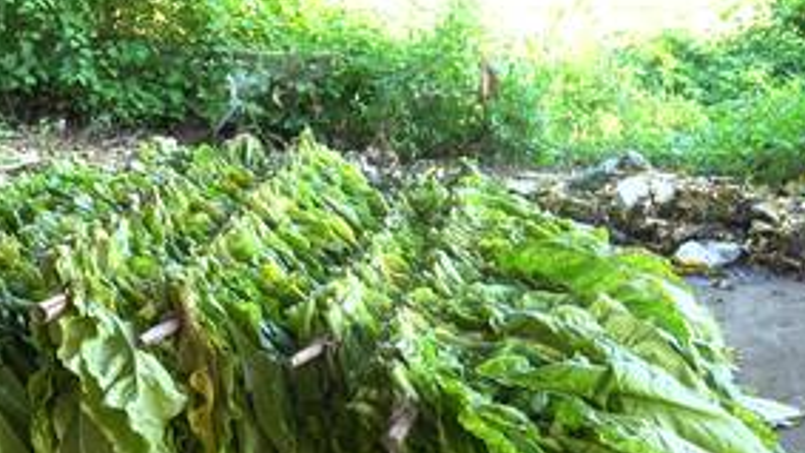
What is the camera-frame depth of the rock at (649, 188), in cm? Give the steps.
Edge pixels: (613, 193), (678, 185)
True size across the line of sight ≈ 37.6 cm
Size in pixels = √((678 − 613)² + (193 − 185)²) = 65 px
Focal length ≈ 1230 px
Distance = focal length × true size ÷ size in pixels = 1230 × 37.6 ÷ 65 = 711.5 cm
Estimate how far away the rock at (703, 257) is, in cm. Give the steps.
Edge pixels: (672, 255), (742, 255)
True size across the line of sight ≈ 36.2 cm
Size in pixels = 742 − 672 = 70 px
Distance = focal length × true size ÷ size in pixels = 1230 × 36.2 ÷ 70 = 636.1 cm
